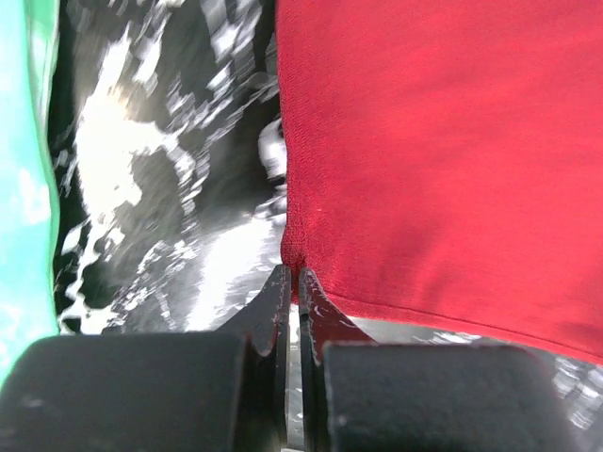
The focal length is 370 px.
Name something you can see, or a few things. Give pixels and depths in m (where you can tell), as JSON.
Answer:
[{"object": "napkin", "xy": [443, 160]}, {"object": "green sheet", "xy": [24, 188], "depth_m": 0.167}]

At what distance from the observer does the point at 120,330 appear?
0.747 feet

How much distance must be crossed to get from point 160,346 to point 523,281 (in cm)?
26.9

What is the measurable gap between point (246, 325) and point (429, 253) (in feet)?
0.502

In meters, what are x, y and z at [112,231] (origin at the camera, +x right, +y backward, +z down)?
(-0.110, -0.211, 0.001)

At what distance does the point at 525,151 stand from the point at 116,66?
22.3 centimetres

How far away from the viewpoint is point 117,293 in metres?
0.221

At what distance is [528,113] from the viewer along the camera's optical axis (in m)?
0.184

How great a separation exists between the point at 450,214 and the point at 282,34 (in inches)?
5.32

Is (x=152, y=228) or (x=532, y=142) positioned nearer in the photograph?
(x=532, y=142)

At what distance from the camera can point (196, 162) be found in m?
0.215

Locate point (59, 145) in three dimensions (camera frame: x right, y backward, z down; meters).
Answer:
(-0.129, -0.193, -0.045)

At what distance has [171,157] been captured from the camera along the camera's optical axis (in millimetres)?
210

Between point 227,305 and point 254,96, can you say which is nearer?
point 254,96

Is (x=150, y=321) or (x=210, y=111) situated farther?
(x=150, y=321)

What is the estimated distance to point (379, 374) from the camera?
43mm

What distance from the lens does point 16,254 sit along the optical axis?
6.69 inches

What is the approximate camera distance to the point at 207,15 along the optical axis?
0.197 m
